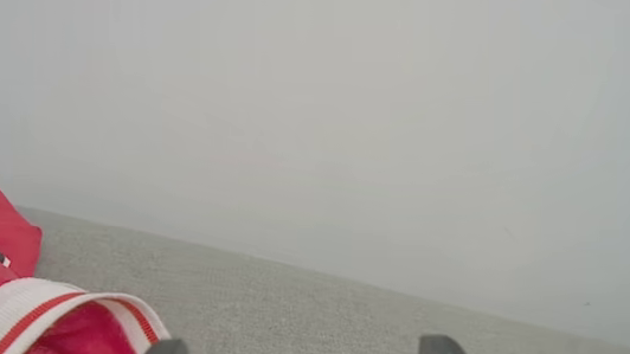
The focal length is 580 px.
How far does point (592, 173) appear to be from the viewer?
2.091 feet

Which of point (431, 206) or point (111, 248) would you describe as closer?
point (111, 248)

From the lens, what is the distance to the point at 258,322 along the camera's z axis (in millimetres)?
349

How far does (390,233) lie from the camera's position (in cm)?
63.7

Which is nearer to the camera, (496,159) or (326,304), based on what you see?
(326,304)

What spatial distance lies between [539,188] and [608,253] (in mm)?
134

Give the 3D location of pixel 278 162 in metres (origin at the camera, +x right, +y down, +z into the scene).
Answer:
(-0.037, -0.013, 0.593)

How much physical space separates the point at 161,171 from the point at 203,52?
0.401ft

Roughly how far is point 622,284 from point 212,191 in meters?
0.501

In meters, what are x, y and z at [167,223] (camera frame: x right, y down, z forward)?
(-0.153, 0.049, 0.601)

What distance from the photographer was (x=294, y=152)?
1.940 feet

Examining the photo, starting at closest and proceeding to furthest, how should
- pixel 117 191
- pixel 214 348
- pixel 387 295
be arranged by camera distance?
pixel 214 348 → pixel 387 295 → pixel 117 191

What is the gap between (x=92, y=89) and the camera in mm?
546

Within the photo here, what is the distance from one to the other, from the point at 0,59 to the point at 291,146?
27.2 cm

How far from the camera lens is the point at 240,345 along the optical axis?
1.066 ft

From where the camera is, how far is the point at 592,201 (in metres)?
0.650

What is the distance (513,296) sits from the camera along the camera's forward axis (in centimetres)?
68.6

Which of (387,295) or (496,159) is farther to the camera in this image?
(496,159)

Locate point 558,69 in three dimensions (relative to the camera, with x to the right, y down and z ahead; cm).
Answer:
(23.7, -10.4, 59.2)

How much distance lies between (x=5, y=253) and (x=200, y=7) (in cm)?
30.1

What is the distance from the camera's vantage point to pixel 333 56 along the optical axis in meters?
0.562

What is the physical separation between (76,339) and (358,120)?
16.32 inches

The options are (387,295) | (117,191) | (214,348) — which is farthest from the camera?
(117,191)
